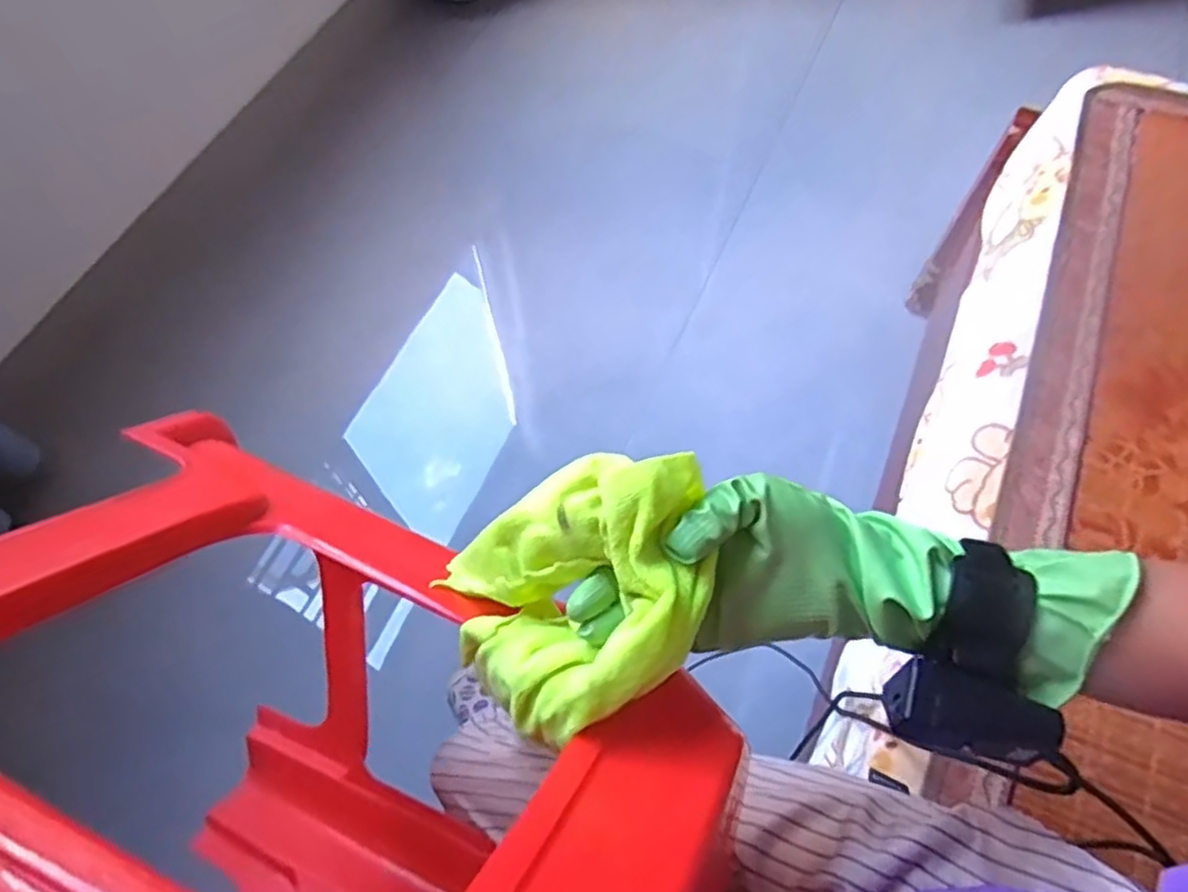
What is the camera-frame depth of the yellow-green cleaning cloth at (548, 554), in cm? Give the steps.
Edges: (463, 664), (702, 476)
Physical size across the view: about 14.7 cm
Size in the image = sqrt((702 - 463)^2 + (664 - 476)^2) = 304 px
Focal length: about 710 px
Depth = focal length * physical size / size in the image = 710 * 14.7 / 304 = 34.3 cm
